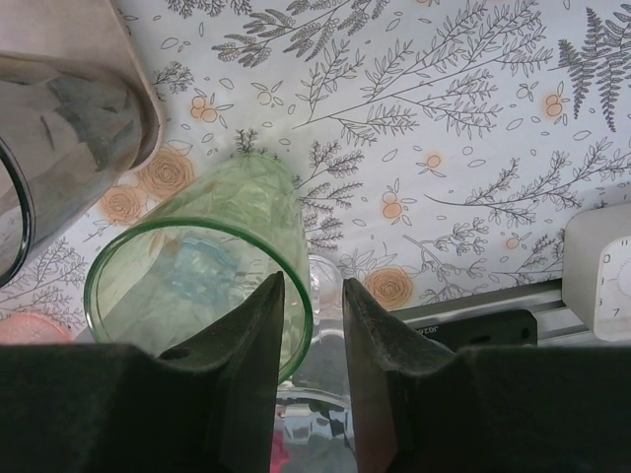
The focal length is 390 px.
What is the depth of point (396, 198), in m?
0.267
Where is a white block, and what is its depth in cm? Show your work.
Pixel: (596, 266)
Endpoints: (596, 209), (596, 335)
Size in the image = 335 - 209 = 126 px
Physical size ≈ 8.8 cm
Depth = focal length · physical size / size in the image = 390 · 8.8 / 126 = 27.2 cm
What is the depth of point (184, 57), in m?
0.229
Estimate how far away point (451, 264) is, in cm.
29.0
